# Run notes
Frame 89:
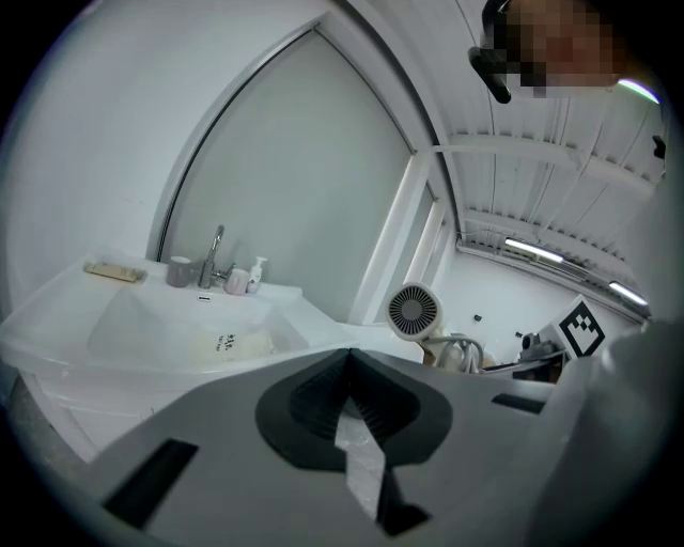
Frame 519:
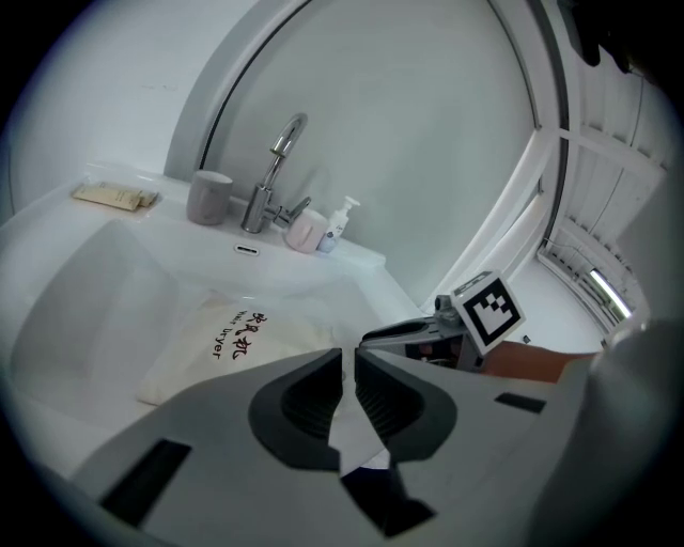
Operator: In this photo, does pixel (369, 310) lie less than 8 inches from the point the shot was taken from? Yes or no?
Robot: No.
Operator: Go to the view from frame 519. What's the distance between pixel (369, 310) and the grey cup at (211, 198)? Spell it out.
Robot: Seventeen inches.
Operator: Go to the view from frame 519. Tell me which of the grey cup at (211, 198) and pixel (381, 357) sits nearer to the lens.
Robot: Pixel (381, 357).
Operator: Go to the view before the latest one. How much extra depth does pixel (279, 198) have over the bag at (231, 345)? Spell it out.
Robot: Fifteen inches.
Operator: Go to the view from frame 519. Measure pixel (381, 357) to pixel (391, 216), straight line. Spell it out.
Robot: Twenty-nine inches.
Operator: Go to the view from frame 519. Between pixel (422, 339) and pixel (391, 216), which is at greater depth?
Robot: Pixel (391, 216).
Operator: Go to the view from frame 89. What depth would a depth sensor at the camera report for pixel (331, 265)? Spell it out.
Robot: Fifty-one inches.
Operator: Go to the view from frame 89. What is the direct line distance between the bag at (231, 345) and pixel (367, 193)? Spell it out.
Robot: Fifty-six inches.
